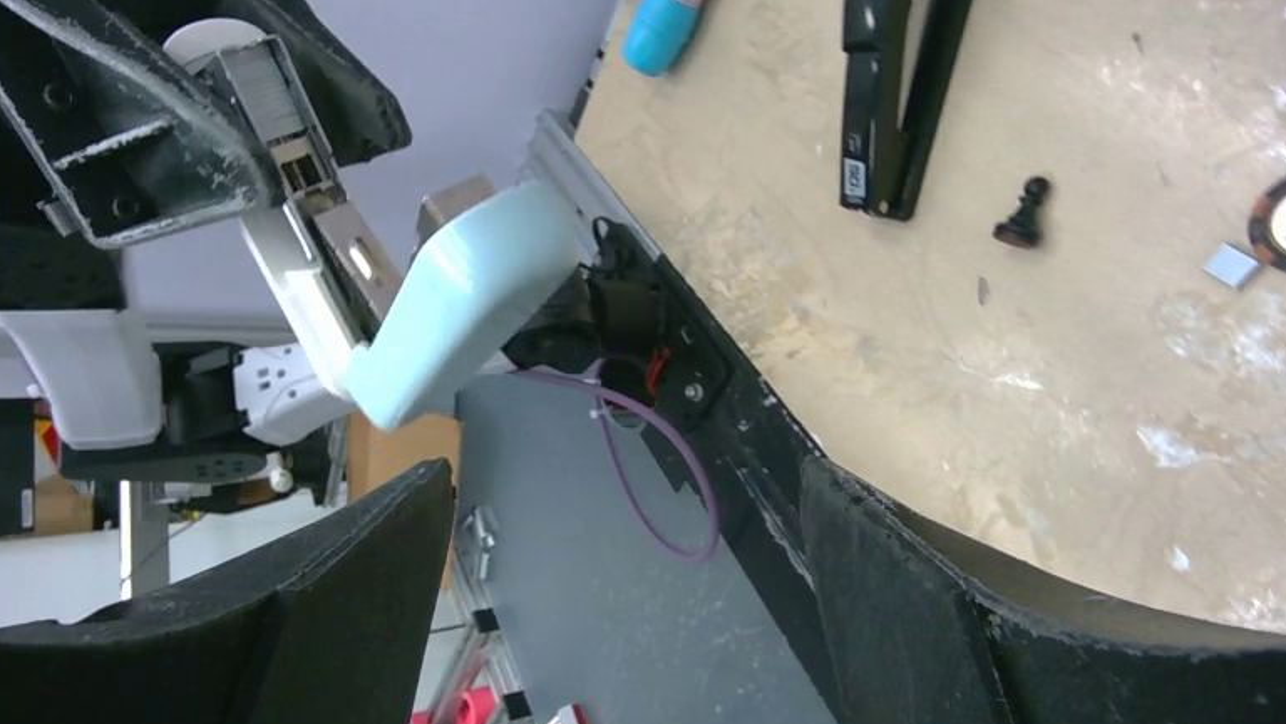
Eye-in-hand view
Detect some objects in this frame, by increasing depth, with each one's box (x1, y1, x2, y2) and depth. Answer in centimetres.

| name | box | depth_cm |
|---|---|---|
| small gray square | [1204, 243, 1261, 290] | 28.6 |
| black chess pawn | [993, 176, 1052, 248] | 34.2 |

